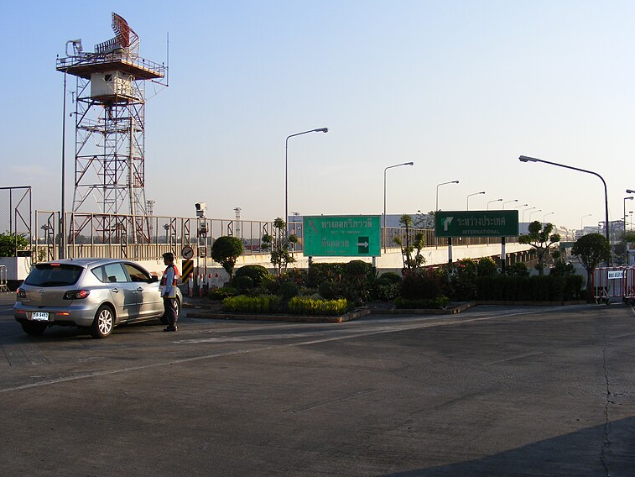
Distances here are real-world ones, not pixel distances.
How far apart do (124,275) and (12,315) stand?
6114 mm

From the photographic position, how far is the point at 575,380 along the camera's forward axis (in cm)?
1016

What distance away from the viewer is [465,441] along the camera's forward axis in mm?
6983

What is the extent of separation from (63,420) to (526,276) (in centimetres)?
2109

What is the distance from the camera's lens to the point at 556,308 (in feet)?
77.1

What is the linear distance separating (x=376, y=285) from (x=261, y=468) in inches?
738

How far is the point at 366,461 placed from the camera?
6358 mm

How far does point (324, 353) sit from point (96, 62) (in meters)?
54.3

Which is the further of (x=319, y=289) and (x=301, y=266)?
(x=301, y=266)

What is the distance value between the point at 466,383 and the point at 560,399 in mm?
1473

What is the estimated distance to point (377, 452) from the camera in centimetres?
664

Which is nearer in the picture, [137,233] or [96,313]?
[96,313]

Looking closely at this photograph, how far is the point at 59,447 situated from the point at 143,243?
3275 cm

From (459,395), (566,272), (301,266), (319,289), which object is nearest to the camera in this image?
(459,395)

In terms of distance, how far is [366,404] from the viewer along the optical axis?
28.5ft

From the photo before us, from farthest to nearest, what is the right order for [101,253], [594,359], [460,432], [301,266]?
[301,266] > [101,253] > [594,359] > [460,432]

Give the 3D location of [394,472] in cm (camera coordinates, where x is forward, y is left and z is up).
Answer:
(605, -68, -205)

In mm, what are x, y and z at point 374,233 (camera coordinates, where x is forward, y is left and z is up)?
(30481, -2521, 202)

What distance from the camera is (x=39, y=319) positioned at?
14.1 m

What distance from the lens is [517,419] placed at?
7858 millimetres

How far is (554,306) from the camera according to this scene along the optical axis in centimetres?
2434

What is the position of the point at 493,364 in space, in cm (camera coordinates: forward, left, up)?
(1172, -299, -213)

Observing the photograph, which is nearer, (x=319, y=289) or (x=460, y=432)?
(x=460, y=432)
